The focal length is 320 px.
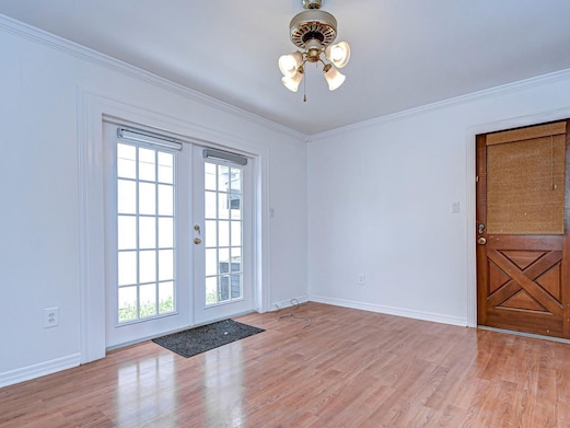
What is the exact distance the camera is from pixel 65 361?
2435mm

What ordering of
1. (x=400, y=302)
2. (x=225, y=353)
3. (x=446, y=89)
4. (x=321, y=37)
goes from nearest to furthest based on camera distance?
(x=321, y=37) → (x=225, y=353) → (x=446, y=89) → (x=400, y=302)

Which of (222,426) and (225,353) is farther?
(225,353)

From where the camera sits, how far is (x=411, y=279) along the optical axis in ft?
12.5

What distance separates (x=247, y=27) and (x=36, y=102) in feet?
5.30

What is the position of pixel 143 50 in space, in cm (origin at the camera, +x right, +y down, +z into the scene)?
(-112, -130, 259)

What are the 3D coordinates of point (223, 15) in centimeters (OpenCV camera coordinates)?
(-40, -132, 215)

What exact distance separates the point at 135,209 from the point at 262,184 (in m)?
1.61

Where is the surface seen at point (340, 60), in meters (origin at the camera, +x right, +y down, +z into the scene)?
(0.36, -0.97, 2.03)

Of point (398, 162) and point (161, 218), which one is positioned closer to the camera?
point (161, 218)

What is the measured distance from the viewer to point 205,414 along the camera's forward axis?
72.7 inches

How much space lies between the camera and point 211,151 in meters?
3.64

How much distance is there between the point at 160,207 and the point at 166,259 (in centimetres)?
53

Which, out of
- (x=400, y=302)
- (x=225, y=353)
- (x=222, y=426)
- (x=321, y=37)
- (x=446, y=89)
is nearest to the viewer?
(x=222, y=426)

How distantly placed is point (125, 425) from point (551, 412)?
2.40m

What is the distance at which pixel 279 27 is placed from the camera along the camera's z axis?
2.26 meters

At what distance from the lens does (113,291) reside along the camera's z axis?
283cm

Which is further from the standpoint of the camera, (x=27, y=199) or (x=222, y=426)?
(x=27, y=199)

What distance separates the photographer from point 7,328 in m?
2.20

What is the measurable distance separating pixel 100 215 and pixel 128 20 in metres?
1.48

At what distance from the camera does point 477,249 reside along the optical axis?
11.1ft

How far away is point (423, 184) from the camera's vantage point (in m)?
3.74

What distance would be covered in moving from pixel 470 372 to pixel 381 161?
2.57m
